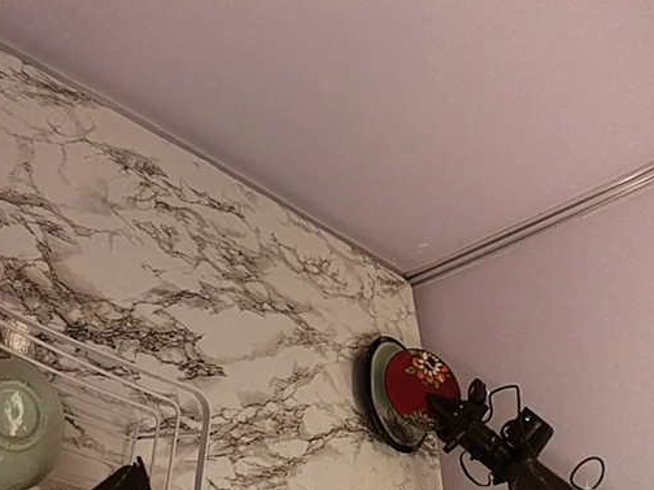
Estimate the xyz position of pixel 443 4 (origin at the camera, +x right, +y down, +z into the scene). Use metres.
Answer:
(0.145, -0.305, 0.484)

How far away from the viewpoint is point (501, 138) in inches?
27.42

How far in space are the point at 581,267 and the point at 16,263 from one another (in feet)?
3.180

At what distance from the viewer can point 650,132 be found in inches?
27.02

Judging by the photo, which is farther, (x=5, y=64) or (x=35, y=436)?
(x=5, y=64)

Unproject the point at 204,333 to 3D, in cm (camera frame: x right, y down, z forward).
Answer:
(-15.1, 10.8, 51.5)

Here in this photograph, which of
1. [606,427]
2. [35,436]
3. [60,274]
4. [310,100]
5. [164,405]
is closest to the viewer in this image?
[35,436]

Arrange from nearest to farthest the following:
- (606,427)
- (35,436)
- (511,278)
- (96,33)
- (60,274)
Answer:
(35,436) → (60,274) → (96,33) → (606,427) → (511,278)

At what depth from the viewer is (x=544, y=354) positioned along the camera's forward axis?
80.9 cm

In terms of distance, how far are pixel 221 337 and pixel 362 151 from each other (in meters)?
0.372

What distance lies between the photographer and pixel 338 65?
21.92 inches

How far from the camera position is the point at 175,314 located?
49.4 cm

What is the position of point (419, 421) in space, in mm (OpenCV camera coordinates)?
(161, 305, 704)

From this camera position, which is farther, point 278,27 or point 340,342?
point 340,342

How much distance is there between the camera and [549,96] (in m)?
0.620

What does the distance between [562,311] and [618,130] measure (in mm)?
387

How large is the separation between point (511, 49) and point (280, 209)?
456 mm

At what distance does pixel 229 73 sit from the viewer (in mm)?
547

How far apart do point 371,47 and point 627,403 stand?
76.3 cm

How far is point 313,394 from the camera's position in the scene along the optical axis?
0.621 m

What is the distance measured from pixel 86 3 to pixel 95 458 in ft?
1.655

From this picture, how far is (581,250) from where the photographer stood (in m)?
0.838

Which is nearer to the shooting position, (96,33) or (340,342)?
(96,33)
